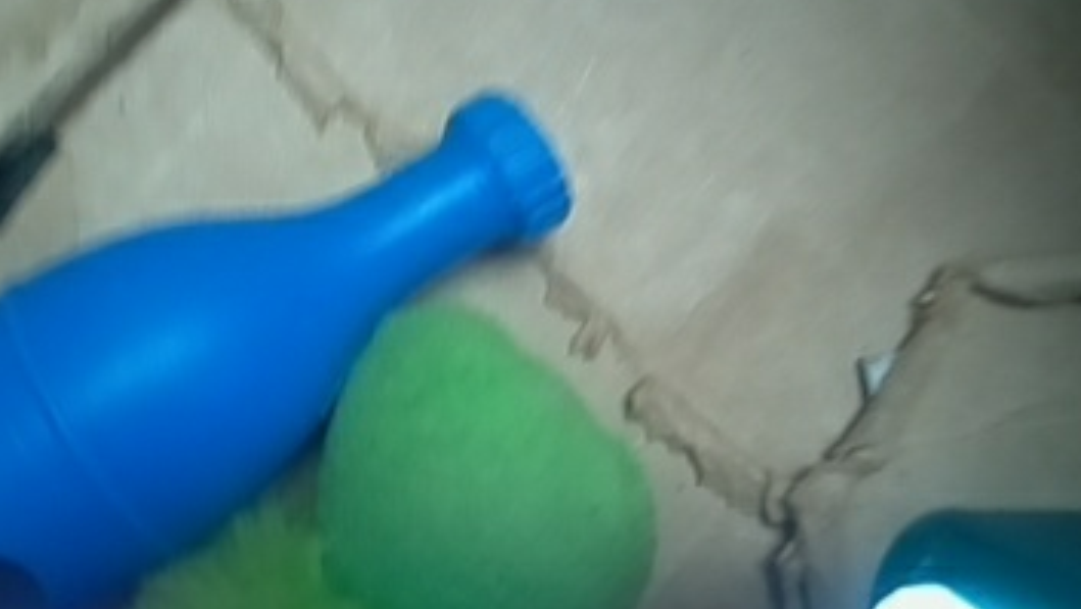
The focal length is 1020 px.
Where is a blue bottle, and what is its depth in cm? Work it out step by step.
Position in the image: (81, 429)
Edges: (30, 282), (184, 550)
Size in the image = sqrt((184 - 30)^2 + (550 - 282)^2) = 309 px
True size: about 3.2 cm
Depth = focal length * true size / size in the image = 1020 * 3.2 / 309 = 10.6 cm
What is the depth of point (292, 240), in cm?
10.7
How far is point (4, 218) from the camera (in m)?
0.12
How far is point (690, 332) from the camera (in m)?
0.13
